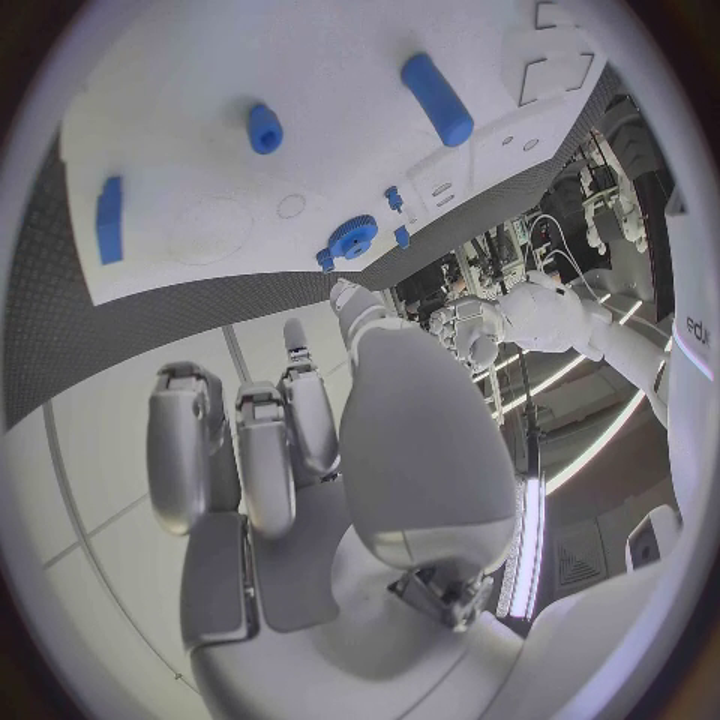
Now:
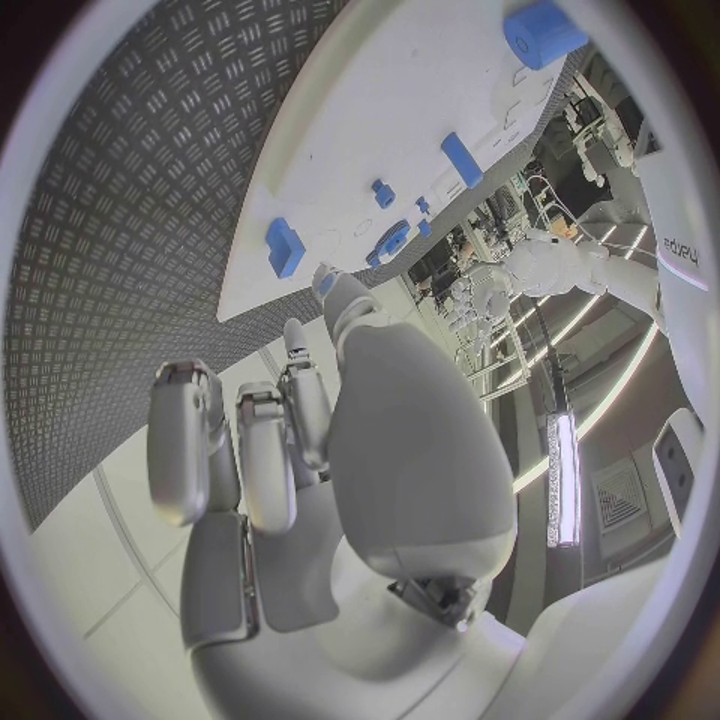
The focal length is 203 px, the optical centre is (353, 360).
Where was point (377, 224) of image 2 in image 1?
[318, 207]
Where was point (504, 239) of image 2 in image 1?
[498, 280]
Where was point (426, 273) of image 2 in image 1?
[415, 296]
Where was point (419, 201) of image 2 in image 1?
[389, 192]
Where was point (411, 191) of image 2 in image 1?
[371, 168]
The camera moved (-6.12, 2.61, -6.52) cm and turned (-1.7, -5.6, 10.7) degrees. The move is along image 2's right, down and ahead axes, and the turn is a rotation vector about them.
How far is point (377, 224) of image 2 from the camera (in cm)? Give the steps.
In image 1: (318, 207)
Lens distortion: too large to triangulate
Depth ≈ 22.2 cm
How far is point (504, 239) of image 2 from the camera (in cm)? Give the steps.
In image 1: (498, 280)
Lens distortion: too large to triangulate
Depth ≈ 65.7 cm
